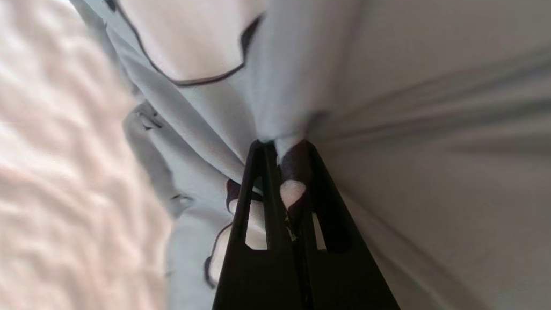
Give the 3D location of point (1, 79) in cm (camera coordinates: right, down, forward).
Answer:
(-30.9, -8.5, 37.4)

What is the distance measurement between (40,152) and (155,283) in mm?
194

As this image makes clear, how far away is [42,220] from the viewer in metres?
0.380

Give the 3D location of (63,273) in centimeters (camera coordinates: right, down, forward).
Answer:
(-24.5, 13.6, 38.2)

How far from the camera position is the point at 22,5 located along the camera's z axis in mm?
359

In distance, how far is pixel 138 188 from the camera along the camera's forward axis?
1.135 feet

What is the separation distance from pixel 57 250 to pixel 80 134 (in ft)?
0.458

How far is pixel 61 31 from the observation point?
351mm

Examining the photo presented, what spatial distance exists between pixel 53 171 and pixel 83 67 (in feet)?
0.396

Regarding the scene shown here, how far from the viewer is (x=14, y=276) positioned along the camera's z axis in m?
0.400

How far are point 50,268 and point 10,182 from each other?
110mm

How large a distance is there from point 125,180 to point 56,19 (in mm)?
184

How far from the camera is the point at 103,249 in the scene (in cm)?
36.5

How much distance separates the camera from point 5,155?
0.384m

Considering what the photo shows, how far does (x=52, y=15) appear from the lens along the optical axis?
0.351 metres

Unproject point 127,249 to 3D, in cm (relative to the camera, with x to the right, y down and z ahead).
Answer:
(-15.8, 10.0, 35.8)

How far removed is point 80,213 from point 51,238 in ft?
0.178

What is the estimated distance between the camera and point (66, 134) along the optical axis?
1.184 ft
